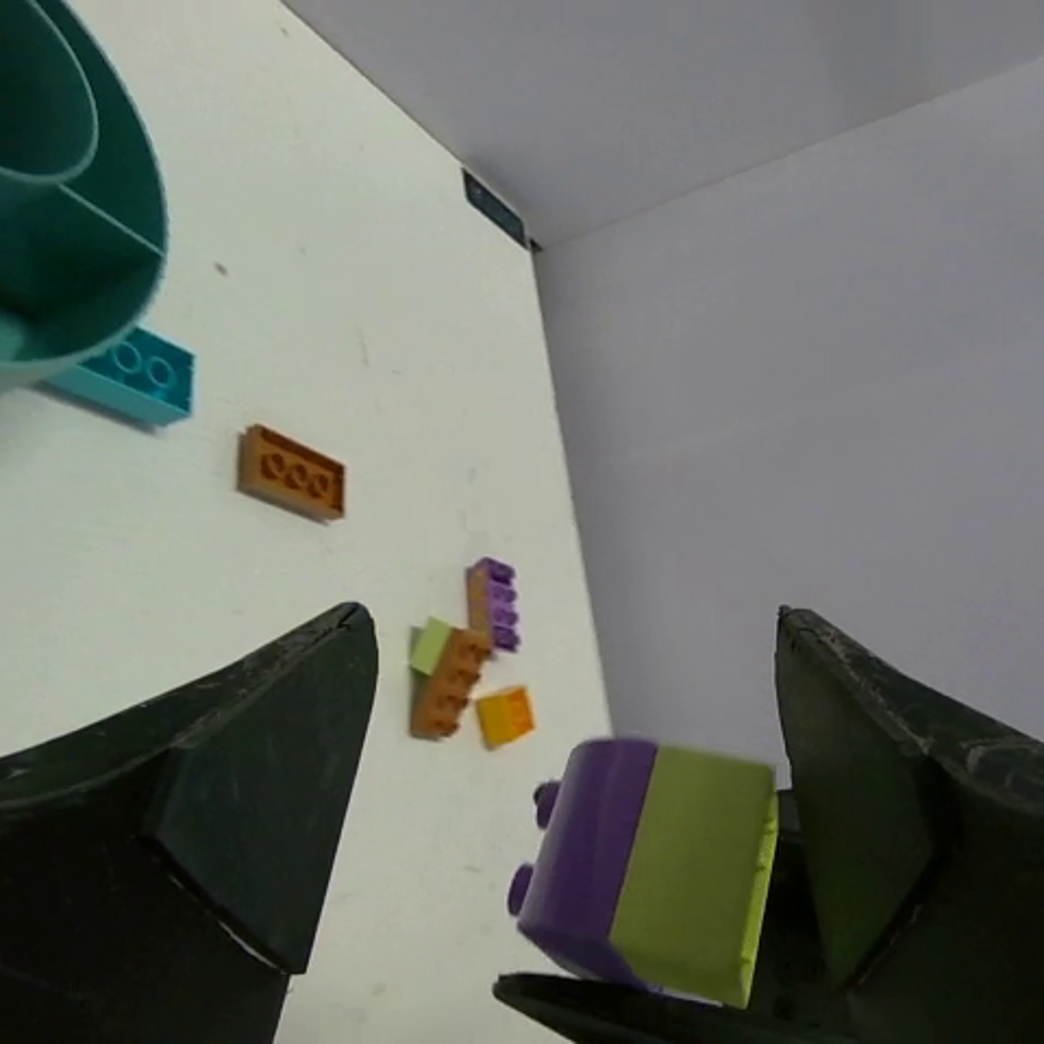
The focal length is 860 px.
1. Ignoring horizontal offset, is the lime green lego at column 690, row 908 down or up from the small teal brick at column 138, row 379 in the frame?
Down.
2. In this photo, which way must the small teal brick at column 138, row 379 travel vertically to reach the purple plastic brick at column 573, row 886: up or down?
Down.
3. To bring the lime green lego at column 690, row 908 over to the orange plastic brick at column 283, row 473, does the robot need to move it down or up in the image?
Up.
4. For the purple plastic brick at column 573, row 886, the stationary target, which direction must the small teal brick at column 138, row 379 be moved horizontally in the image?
Right.
